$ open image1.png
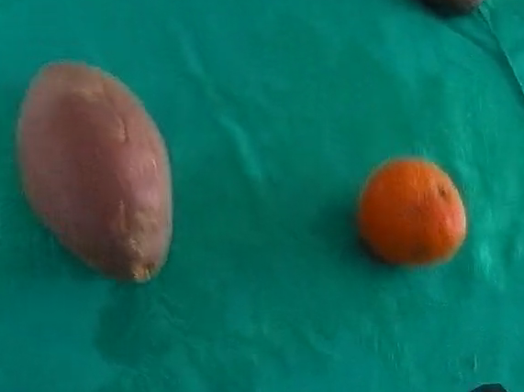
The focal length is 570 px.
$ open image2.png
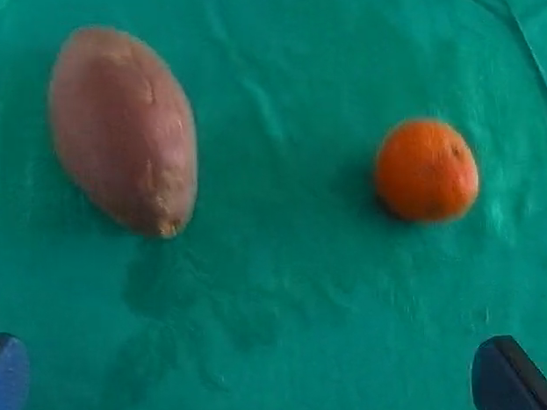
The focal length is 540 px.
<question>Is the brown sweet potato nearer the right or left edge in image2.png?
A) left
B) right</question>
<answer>A</answer>
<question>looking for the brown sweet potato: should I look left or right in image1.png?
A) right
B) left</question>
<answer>B</answer>
